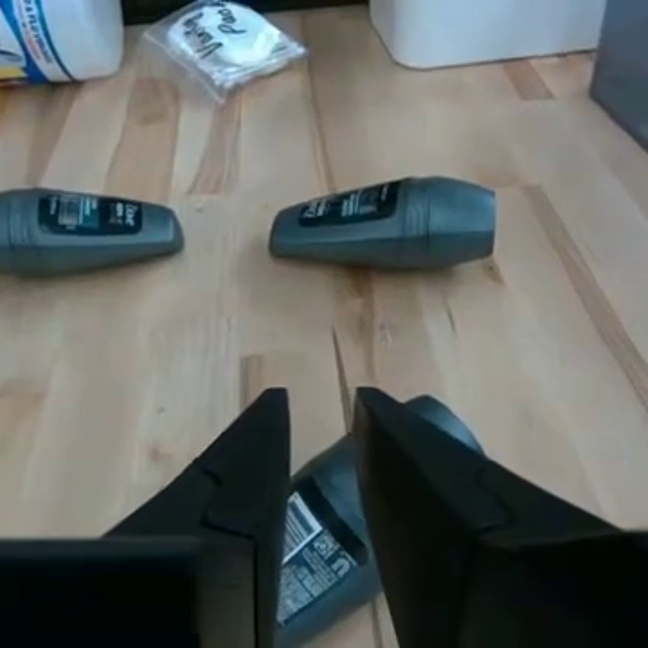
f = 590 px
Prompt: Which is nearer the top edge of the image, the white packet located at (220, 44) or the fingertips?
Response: the white packet located at (220, 44)

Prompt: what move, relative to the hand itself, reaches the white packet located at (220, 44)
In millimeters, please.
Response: left: 52; up: 94; forward: 377

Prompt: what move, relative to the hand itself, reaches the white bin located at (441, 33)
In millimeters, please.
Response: right: 108; up: 101; forward: 369

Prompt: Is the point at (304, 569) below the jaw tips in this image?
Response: yes

